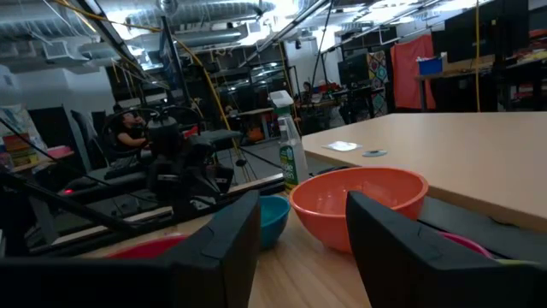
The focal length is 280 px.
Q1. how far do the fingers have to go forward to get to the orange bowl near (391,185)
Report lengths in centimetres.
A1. Along the gripper's pointing direction, the orange bowl near (391,185) lies ahead of the fingertips by 35.9 cm.

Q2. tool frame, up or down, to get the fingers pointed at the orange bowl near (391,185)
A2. In the end effector's frame, pointing straight at the orange bowl near (391,185) requires the gripper to move down.

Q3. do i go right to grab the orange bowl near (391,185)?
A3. Yes

